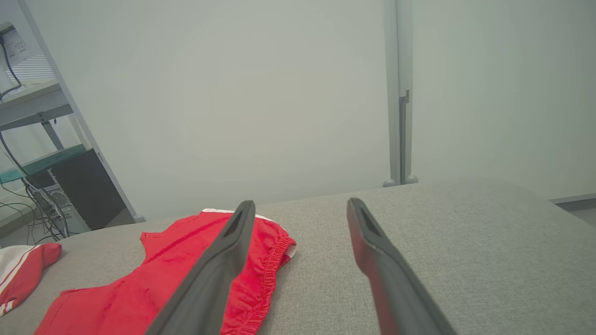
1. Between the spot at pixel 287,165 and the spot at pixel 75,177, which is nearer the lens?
the spot at pixel 287,165
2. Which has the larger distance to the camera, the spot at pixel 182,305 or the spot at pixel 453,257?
the spot at pixel 453,257
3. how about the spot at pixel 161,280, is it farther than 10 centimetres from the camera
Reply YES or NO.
YES
